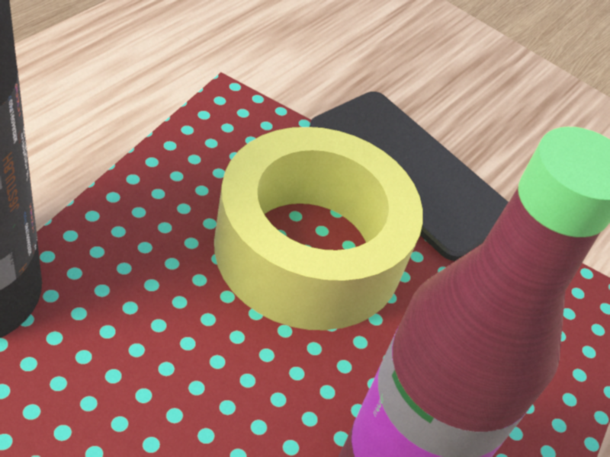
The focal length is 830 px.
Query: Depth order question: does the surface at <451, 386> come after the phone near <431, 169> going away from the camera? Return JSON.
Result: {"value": false}
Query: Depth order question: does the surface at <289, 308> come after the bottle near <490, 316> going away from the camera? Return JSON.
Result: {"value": true}
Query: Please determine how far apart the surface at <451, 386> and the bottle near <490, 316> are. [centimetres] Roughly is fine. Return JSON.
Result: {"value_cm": 3}
